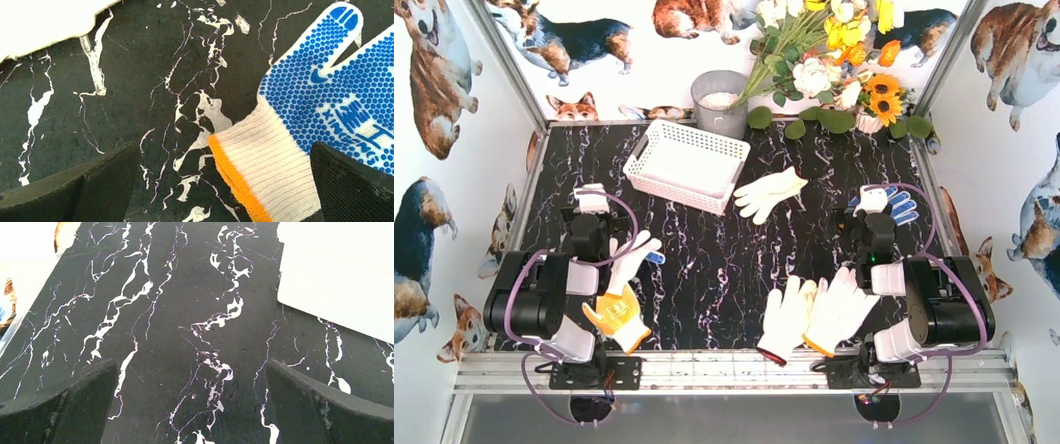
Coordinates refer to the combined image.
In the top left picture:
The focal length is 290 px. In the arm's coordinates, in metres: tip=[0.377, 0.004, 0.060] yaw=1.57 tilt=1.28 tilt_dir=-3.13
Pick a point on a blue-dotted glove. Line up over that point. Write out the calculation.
Blue-dotted glove: at (379, 99)
Where the gripper would land: (227, 162)
Gap right in the picture ≈ 0.104 m
Gap up in the picture ≈ 0.045 m
Picture right, in the arm's axes = (cos(yaw), sin(yaw)) = (cos(1.57), sin(1.57)) = (0.001, 1.000)
Picture up, in the arm's axes = (-sin(yaw), cos(yaw)) = (-1.000, 0.001)
Move = gap right × picture right + gap up × picture up = 0.104 × (0.001, 1.000) + 0.045 × (-1.000, 0.001) = (-0.045, 0.104) m
Goal = tip + move = (0.377, 0.004) + (-0.045, 0.104) = (0.332, 0.108) m
Length of the move = √((-0.045)² + 0.104²) = 0.113 m
Already lined up (within 0.02 m)? 0.113 ≥ 0.02, so no
